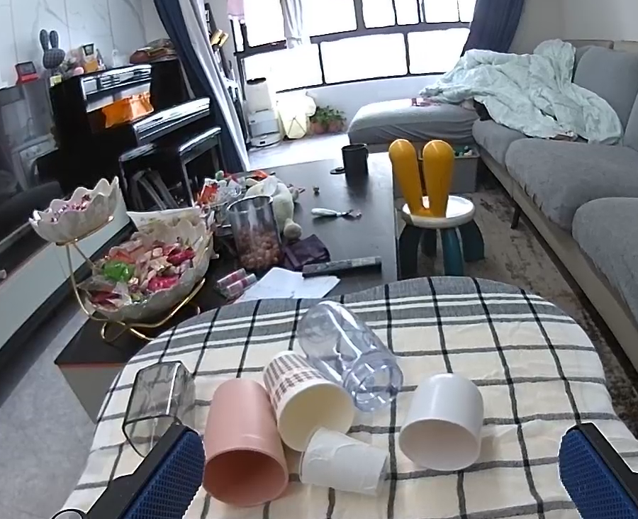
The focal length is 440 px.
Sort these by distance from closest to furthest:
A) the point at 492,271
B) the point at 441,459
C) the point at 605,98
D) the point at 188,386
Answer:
1. the point at 441,459
2. the point at 188,386
3. the point at 492,271
4. the point at 605,98

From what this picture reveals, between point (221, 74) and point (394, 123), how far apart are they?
1763 millimetres

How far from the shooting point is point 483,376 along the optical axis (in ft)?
1.372

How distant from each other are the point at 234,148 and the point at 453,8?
2749mm

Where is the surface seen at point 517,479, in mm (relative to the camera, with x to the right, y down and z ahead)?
(160, 180, 300)

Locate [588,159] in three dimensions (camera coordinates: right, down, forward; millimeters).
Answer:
(908, -369, 1273)

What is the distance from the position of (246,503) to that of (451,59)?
15.779 ft

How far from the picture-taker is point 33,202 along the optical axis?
6.544 ft

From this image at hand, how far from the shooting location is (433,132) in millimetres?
2365

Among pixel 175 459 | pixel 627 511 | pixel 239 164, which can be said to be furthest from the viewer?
pixel 239 164

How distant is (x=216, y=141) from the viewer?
3.198m

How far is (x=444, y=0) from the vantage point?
3.895 m

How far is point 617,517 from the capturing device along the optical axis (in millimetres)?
62

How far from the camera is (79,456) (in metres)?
1.059

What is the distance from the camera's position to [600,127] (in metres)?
1.605

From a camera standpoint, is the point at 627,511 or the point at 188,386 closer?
the point at 627,511

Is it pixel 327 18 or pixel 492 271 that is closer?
pixel 492 271

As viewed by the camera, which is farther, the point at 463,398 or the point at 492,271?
the point at 492,271

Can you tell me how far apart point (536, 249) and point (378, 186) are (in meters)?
0.762

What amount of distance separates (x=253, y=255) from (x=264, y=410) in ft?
1.938

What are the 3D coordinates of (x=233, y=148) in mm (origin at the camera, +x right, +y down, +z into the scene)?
(-686, -877, 3344)

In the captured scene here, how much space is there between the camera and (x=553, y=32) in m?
2.706

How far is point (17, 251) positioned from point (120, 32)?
2.090 meters
